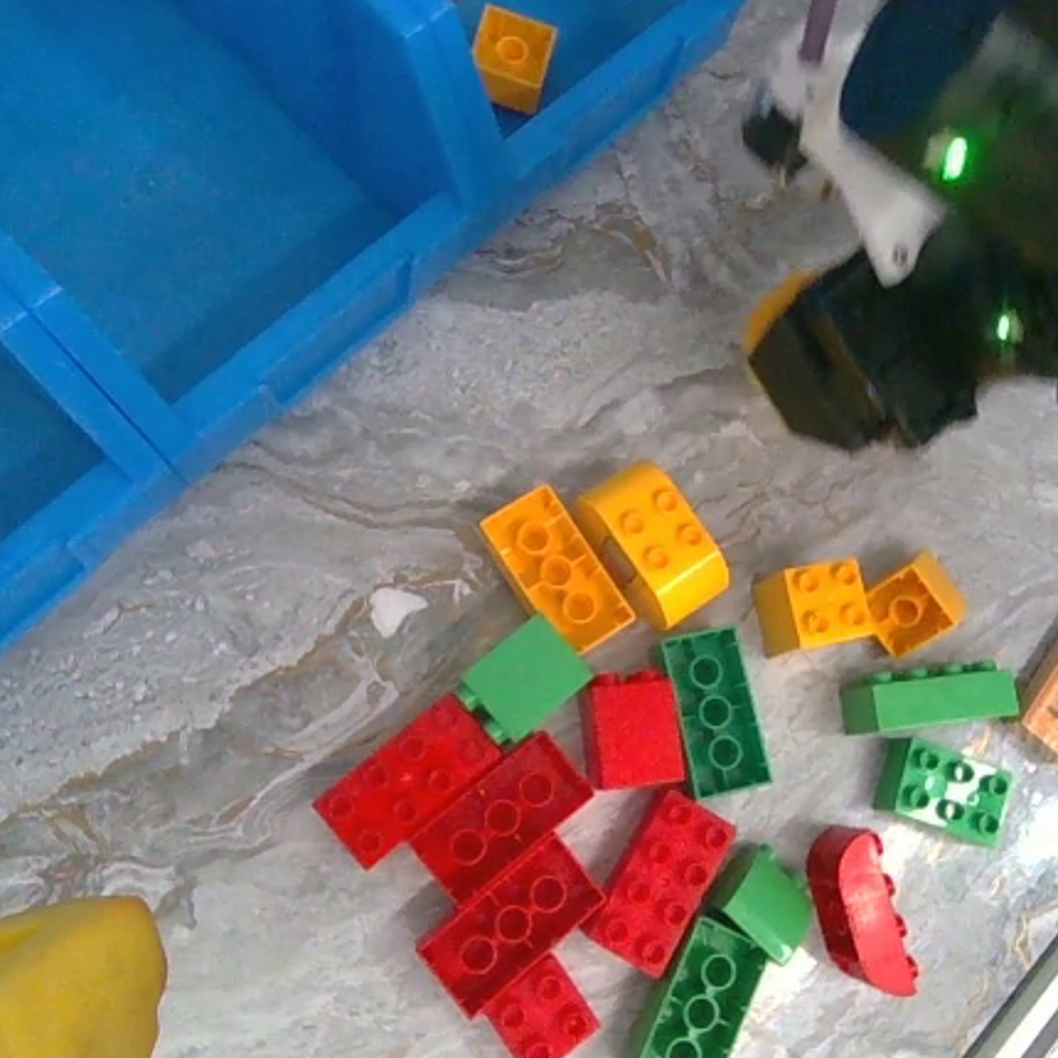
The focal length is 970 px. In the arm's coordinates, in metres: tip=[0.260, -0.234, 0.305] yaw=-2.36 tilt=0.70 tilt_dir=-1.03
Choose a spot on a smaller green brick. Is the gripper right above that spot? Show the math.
Smaller green brick: pixel (756, 891)
Spot straight below the gripper: (491, 849)
Offset right in the image ≈ 0.100 m
Offset up in the image ≈ -0.016 m
Image right, in the arm's axes = (cos(yaw), sin(yaw)) = (cos(-2.36), sin(-2.36)) = (-0.710, -0.704)
Image up, in the arm's axes = (-sin(yaw), cos(yaw)) = (0.704, -0.710)
Move = offset right * image right + offset up * image up = 0.100 * (-0.710, -0.704) + (-0.016) * (0.704, -0.710) = (-0.082, -0.059) m
Target = tip + move = (0.260, -0.234) + (-0.082, -0.059) = (0.178, -0.293) m
Distance to move = sqrt((-0.082)^2 + (-0.059)^2) = 0.101 m
Lined up (within 0.02 m)? 0.101 >= 0.02, so no
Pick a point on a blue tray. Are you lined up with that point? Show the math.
Blue tray: pixel (183, 190)
Spot straight below the gripper: (491, 849)
Offset right in the image ≈ -0.133 m
Offset up in the image ≈ 0.260 m
Image right, in the arm's axes = (cos(yaw), sin(yaw)) = (cos(-2.36), sin(-2.36)) = (-0.710, -0.704)
Image up, in the arm's axes = (-sin(yaw), cos(yaw)) = (0.704, -0.710)
Move = offset right * image right + offset up * image up = -0.133 * (-0.710, -0.704) + 0.260 * (0.704, -0.710) = (0.277, -0.091) m
Target = tip + move = (0.260, -0.234) + (0.277, -0.091) = (0.537, -0.325) m
Distance to move = sqrt(0.277^2 + (-0.091)^2) = 0.292 m
Lined up (within 0.02 m)? 0.292 >= 0.02, so no
